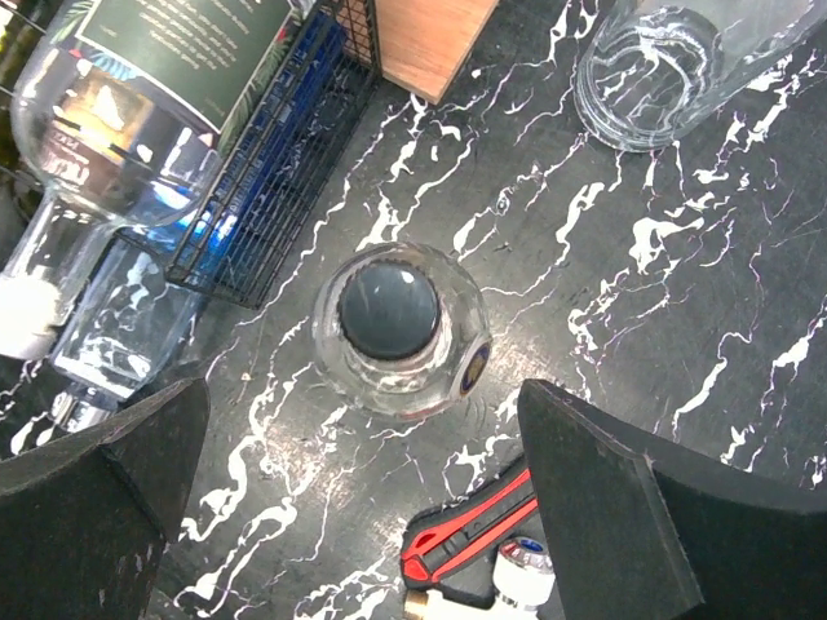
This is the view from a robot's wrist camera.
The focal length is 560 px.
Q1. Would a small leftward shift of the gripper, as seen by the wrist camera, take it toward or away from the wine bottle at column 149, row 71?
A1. toward

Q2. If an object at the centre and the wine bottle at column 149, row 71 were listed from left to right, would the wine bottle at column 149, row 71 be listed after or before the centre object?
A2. before

